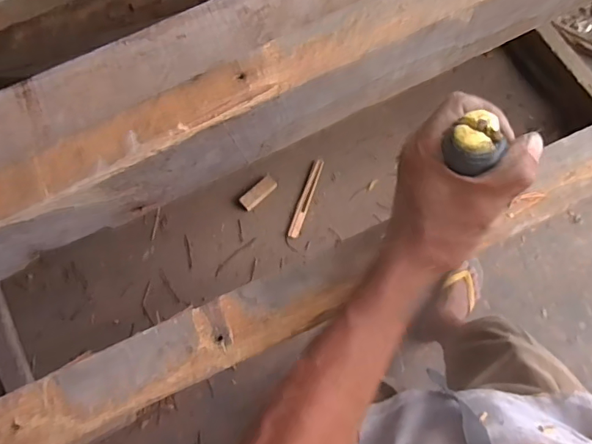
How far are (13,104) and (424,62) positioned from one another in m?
0.438

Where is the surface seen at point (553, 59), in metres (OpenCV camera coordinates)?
(0.705, -0.445, 1.219)

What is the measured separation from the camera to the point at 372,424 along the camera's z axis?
52.6cm

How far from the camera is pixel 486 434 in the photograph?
0.413 metres

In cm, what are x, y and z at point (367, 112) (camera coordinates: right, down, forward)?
(20.7, -31.8, 130.9)

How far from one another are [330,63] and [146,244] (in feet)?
3.229

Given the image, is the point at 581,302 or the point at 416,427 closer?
the point at 416,427

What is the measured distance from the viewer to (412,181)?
0.316 m

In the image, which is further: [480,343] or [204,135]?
[480,343]

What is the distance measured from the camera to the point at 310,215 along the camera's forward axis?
129.8cm

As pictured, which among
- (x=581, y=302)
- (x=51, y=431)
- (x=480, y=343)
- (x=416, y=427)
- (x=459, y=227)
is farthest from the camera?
(x=581, y=302)

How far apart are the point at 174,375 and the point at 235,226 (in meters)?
0.894

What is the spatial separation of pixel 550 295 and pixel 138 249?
3.669ft

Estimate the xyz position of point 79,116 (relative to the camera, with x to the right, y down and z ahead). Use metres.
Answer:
(-0.225, -0.111, 0.491)

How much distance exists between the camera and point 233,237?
4.186ft

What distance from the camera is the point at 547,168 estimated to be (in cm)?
39.5

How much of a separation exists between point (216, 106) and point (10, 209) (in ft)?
0.663

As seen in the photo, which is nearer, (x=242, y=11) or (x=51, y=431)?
(x=51, y=431)

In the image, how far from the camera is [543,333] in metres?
1.223

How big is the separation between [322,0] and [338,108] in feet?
0.399

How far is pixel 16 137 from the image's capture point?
48.5cm

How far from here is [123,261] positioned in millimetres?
1277

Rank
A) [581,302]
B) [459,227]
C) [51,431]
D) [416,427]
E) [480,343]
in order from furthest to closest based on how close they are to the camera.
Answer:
1. [581,302]
2. [480,343]
3. [416,427]
4. [51,431]
5. [459,227]
